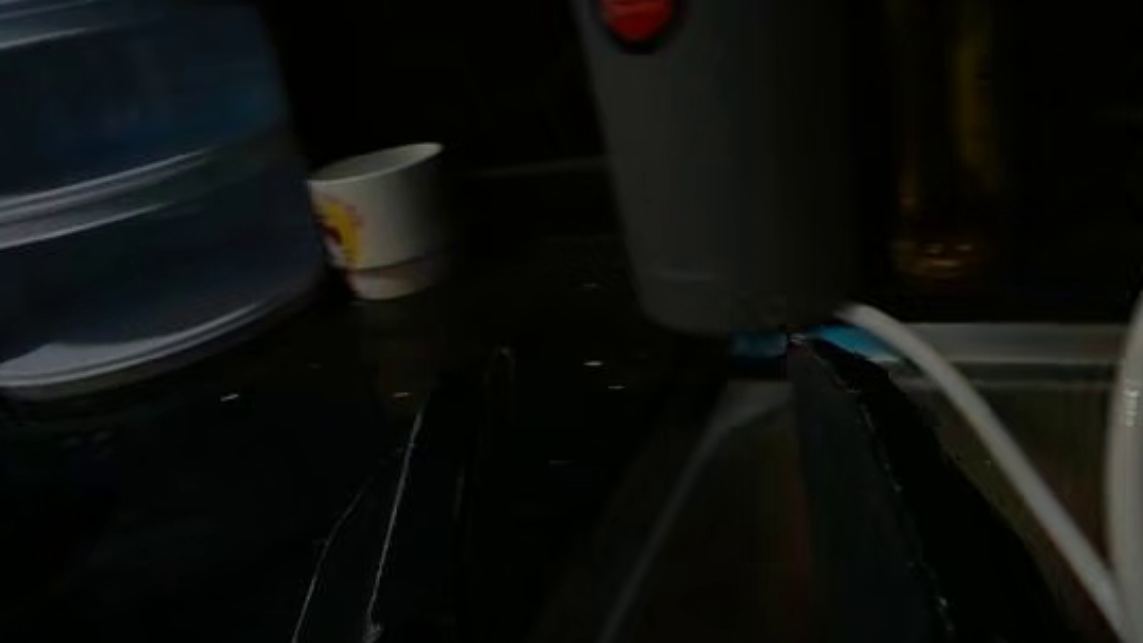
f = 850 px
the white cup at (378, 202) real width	7.9 cm
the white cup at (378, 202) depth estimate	52.5 cm
